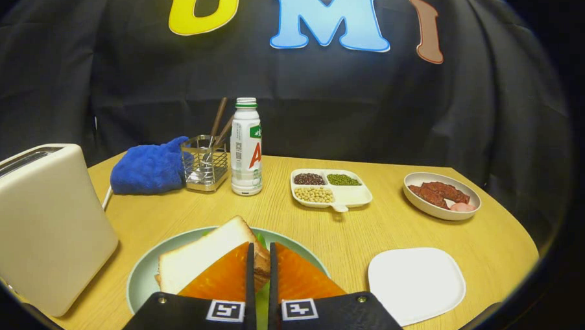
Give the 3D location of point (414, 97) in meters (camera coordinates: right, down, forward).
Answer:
(0.387, -0.232, 0.553)

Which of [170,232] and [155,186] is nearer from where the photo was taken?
[170,232]

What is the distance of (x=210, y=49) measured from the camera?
53.5 centimetres

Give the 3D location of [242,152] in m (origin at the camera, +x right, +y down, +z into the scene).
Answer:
(-0.089, -0.026, 0.372)

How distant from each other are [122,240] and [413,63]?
84.6 cm

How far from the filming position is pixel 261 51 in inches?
21.03

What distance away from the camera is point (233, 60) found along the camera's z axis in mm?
548

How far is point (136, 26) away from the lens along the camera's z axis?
482 mm

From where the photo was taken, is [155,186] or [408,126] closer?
[155,186]

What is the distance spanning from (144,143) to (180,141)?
0.38 m

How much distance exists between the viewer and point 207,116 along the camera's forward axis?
24.17 inches

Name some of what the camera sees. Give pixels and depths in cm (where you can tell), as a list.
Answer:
- white bread slice (200, 253)
- wooden tabletop (401, 230): 30.8 cm
- white square tray (417, 284): 18.3 cm
- cream boxy toaster (37, 224)
- pale green round plate (143, 282): 14.4 cm

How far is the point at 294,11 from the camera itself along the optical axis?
475mm

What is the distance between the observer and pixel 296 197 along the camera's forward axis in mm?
387

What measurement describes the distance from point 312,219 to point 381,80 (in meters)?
0.49

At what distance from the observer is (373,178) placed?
1.703ft

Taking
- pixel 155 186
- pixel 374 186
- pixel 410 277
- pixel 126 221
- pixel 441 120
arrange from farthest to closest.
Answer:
pixel 441 120 → pixel 374 186 → pixel 155 186 → pixel 126 221 → pixel 410 277

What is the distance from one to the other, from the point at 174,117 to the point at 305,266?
698 mm
